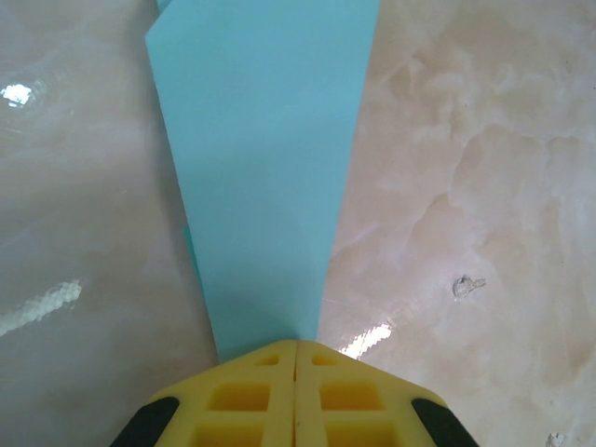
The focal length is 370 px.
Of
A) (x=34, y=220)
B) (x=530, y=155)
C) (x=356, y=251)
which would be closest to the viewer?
(x=34, y=220)

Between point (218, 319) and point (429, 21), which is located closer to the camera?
point (218, 319)

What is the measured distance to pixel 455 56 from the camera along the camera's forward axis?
0.385 feet

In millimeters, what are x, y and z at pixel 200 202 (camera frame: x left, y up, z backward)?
(21, 6, -84)

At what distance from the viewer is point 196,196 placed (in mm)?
84

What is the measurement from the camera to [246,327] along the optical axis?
0.292 ft

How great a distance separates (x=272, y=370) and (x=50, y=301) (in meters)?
0.05

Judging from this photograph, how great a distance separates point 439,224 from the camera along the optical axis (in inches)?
4.47

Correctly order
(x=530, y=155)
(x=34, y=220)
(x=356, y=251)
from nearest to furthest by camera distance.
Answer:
(x=34, y=220) < (x=356, y=251) < (x=530, y=155)

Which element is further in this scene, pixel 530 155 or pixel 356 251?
pixel 530 155

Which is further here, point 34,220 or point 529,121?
point 529,121

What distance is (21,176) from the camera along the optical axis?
74mm

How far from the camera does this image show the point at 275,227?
91 mm

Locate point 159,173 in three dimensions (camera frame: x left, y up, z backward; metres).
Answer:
(0.030, 0.012, -0.084)

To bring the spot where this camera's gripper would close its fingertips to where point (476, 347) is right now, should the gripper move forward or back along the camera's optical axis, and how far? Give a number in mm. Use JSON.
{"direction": "forward", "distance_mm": 25}

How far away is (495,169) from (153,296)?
0.11m

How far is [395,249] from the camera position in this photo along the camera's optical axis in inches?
4.22

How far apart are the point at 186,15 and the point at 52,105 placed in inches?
1.38

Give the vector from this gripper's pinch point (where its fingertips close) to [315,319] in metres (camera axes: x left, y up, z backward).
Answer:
(-0.005, 0.010, -0.002)

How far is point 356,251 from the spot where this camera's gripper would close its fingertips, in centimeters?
3.3

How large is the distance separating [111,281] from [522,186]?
0.435 feet

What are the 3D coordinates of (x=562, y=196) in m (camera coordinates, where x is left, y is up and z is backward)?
(-0.101, 0.011, -0.135)

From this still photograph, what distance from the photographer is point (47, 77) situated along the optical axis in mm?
76

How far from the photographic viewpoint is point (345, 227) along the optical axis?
10.1 cm

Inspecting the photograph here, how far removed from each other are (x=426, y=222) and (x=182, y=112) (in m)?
0.08

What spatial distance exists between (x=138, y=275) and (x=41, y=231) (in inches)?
0.83

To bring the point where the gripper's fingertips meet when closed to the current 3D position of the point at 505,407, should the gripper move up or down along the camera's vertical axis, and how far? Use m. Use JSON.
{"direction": "down", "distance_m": 0.027}
